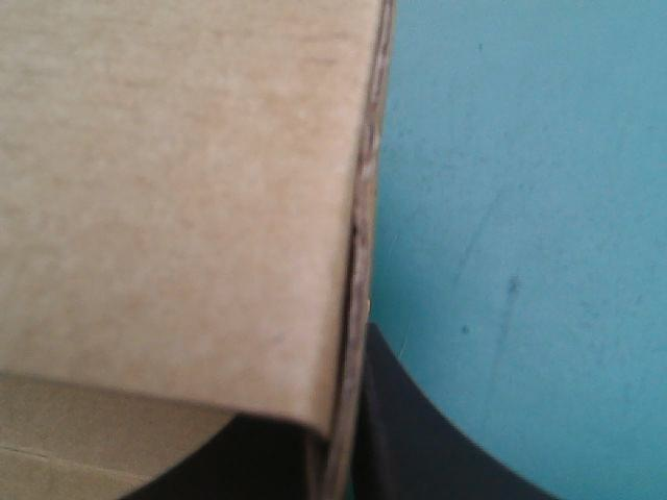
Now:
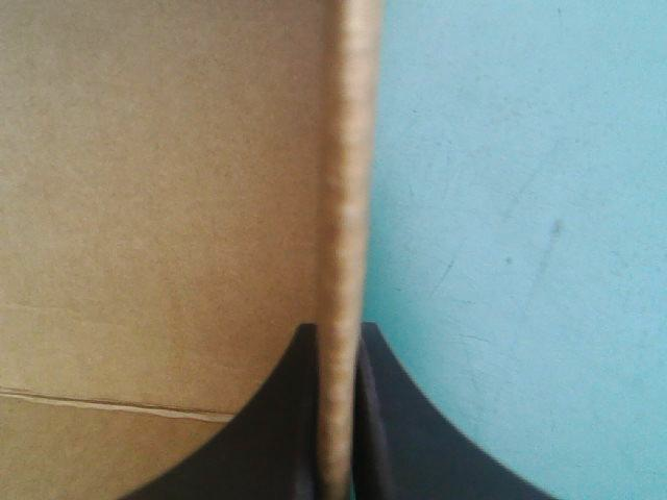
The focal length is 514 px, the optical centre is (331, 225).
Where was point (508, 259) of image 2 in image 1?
[465, 328]
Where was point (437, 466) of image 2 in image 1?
on the gripper
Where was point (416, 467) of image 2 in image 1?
on the gripper
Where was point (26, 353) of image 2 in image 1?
out of view
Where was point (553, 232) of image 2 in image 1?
[510, 291]
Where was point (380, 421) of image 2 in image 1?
on the gripper
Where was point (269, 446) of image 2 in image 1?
on the gripper
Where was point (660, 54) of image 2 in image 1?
[599, 74]
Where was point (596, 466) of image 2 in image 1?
out of view
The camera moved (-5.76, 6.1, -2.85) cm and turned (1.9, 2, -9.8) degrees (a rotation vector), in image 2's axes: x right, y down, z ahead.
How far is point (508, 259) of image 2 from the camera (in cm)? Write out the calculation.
Match in image 1: (465, 328)
Lens distortion: small
Without the rotation = (465, 328) rotated by (-1.9, -2, 9.8) degrees = (426, 365)
Disparity in y = 365 - 259 = 106 px
Pixels from centre = 365 - 225 = 140 px
Depth = (focal length * move down - pixels from centre * move ahead) / disparity = (514 * 6.1 - 140 * (-2.85)) / 106 = (3135.4 - (-399)) / 106 = 3534.4 / 106 = 33.3 cm
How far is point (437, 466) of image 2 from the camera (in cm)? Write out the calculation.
Match in image 1: it moves with the camera, so can't triangulate
Depth by eye ~ 6.6 cm
